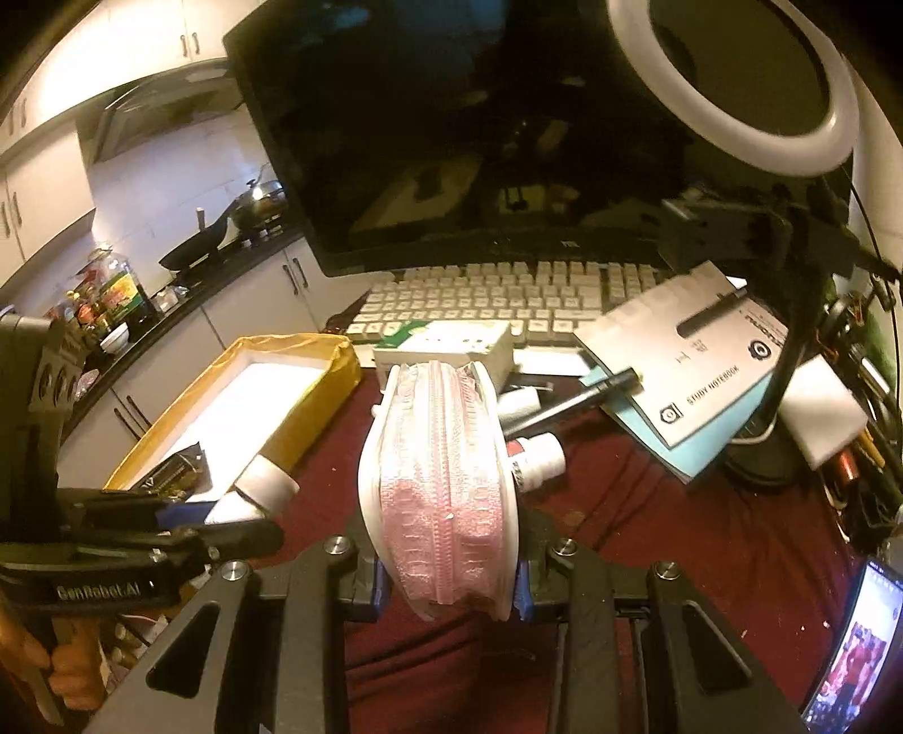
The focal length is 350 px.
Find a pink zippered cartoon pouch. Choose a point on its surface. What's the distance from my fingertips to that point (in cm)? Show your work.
Where the fingertips would meet: pixel (449, 482), depth: about 12.9 cm
Pink zippered cartoon pouch: pixel (441, 480), depth: about 7.9 cm
Forward = object depth - fingertip depth = 7.9 - 12.9 = -5.0 cm
Right of the fingertips: about -0.2 cm
Down from the fingertips: about -1.5 cm
Total distance = sqrt(forward^2 + right^2 + down^2) = sqrt((-5.0)^2 + (-0.2)^2 + (-1.5)^2) = 5.2 cm
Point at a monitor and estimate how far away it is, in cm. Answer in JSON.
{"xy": [480, 142], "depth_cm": 29.4}
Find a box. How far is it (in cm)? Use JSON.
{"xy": [316, 396], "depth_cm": 29.3}
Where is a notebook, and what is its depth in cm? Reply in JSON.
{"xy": [695, 367], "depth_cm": 22.0}
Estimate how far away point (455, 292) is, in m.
0.383
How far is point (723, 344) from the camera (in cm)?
22.1
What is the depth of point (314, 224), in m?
0.420
